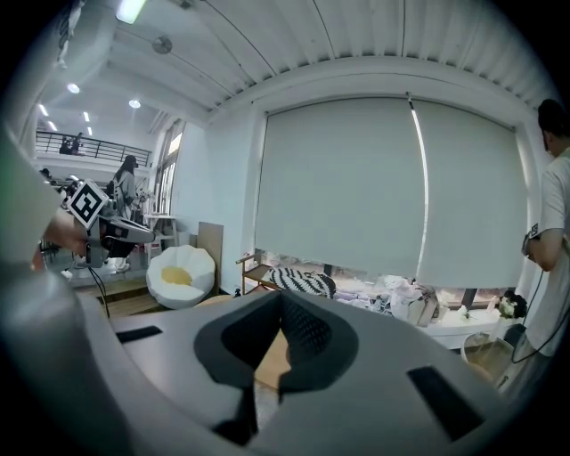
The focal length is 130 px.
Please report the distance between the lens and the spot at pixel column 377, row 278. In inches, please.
49.6
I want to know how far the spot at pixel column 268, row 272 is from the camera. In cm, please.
113.8
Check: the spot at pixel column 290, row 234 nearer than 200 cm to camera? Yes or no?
yes
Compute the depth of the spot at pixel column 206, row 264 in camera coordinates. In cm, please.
157.1
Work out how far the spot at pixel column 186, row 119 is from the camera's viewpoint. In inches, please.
62.0
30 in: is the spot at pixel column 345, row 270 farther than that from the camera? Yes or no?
yes
